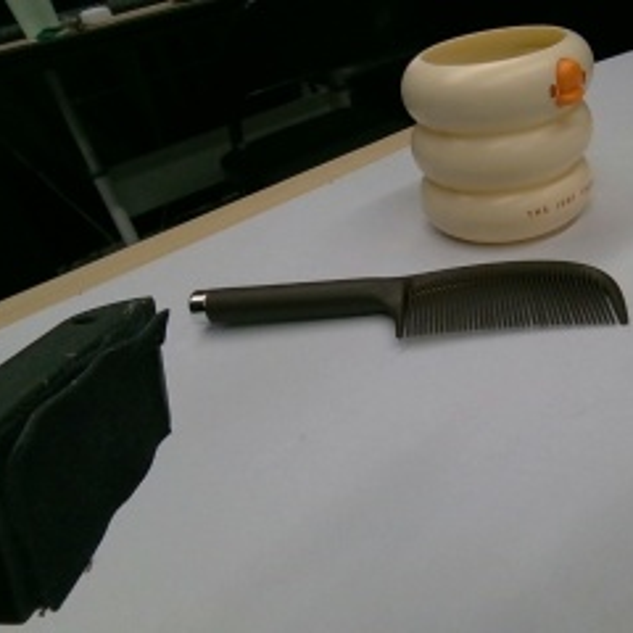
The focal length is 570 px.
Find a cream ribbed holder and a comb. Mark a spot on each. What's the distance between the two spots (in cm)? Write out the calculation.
Cream ribbed holder: at (494, 85), depth ≈ 27.5 cm
Comb: at (502, 296), depth ≈ 27.9 cm
Gap across the image ≈ 10.2 cm
Depth gap = 27.9 − 27.5 = 0.4 cm
Straight-line distance = √(gap across the image² + depth gap²) = √(10.2² + 0.4²) = 10.2 cm
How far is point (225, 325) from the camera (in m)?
0.31
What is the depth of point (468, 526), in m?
0.18
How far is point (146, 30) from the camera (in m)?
0.97
